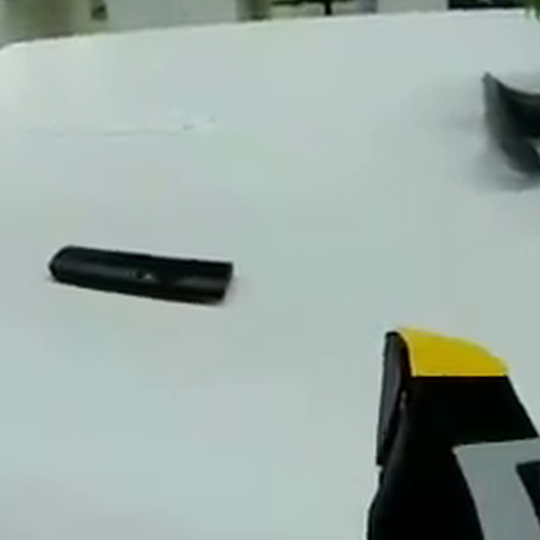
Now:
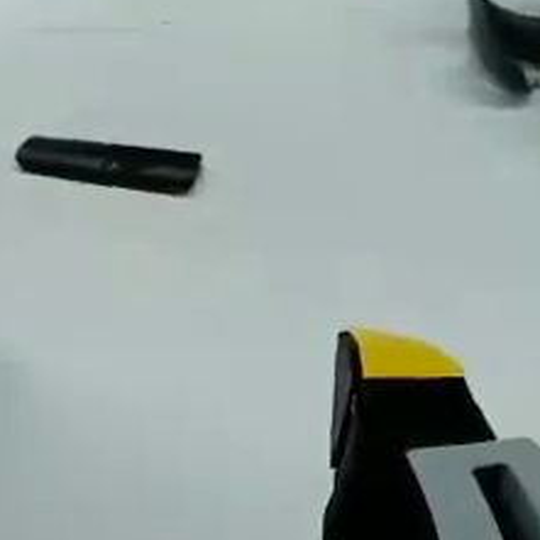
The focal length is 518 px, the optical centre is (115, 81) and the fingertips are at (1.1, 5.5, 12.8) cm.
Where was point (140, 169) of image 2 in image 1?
[173, 280]
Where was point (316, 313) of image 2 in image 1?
[348, 411]
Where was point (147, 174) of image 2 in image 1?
[180, 285]
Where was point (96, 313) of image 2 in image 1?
[133, 423]
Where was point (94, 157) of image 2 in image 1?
[127, 268]
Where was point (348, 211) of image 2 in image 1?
[375, 308]
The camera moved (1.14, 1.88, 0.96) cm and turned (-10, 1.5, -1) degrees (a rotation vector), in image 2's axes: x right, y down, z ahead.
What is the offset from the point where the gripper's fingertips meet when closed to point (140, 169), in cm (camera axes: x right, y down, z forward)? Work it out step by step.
Match in image 1: (173, 280)
Lens distortion: too large to triangulate
Depth by eye: about 37.3 cm
Right of the camera = (x - centre x) * depth / focal length = (140 - 115) * 37.3 / 518 = 1.8 cm
Down from the camera = (y - centre y) * depth / focal length = (169 - 81) * 37.3 / 518 = 6.3 cm
From the fingertips = (right, down, depth) - fingertips = (1.8, 6.3, 37.3) - (1.1, 5.5, 12.8) = (0.7, 0.8, 24.5) cm
Between the fingers? no
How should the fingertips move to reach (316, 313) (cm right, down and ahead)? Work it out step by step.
Match in image 1: (348, 411)
Lens distortion: too large to triangulate
Depth by eye: about 25.1 cm
Right of the camera: about 11.1 cm
Down from the camera: about 12.9 cm
From the fingertips = (right, down, depth) - fingertips = (11.1, 12.9, 25.1) - (1.1, 5.5, 12.8) = (10.0, 7.4, 12.3) cm
Between the fingers? no
